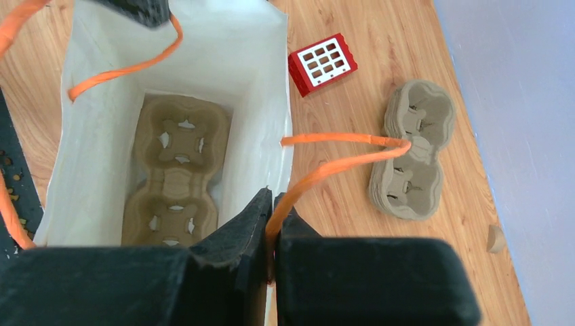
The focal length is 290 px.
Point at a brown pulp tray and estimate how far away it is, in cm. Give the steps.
Position in the image: (406, 183)
Edge pixels: (399, 217), (426, 81)
Size in pixels = √((426 - 399)² + (217 - 81)²) = 139 px
True size ≈ 21.3 cm
Depth = focal length × true size / size in pixels = 290 × 21.3 / 139 = 44.4 cm
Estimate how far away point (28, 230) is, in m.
0.347
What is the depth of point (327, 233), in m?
0.458
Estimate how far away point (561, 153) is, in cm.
45.6
